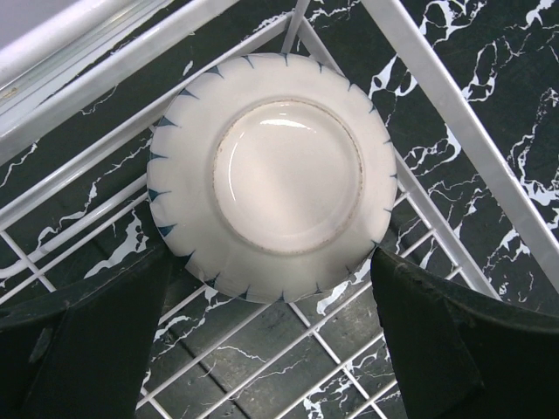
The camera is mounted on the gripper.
1. To place the white bowl located at (272, 163) at the dish rack located at (26, 120), which direction across the image would it travel, left or right?
left
2. Is the white bowl located at (272, 163) wider than what fits between fingers that open to 0.072 metres? (yes/no)
yes
3. Moving the dish rack located at (26, 120) so it sits at the white bowl located at (272, 163): farther from the camera, or closer to the camera?
closer
